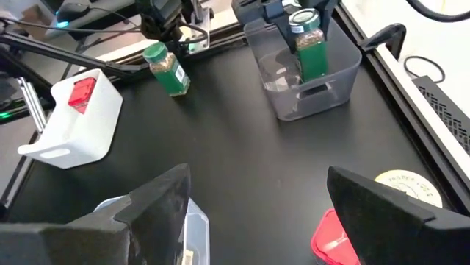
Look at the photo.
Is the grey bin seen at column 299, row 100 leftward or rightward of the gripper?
Right

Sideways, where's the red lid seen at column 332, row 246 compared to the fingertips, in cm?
7.2 centimeters to the right

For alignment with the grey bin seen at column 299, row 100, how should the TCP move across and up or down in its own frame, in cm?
8.0 centimeters to the right / 2.2 centimeters down

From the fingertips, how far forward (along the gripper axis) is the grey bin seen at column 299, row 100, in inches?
10.0 inches

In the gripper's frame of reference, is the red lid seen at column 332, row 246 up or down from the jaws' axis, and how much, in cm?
11.0 centimeters down

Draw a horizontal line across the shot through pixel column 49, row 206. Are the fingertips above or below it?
Above

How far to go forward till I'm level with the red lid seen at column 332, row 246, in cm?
6.4 centimeters

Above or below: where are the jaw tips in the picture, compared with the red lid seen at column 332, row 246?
Above

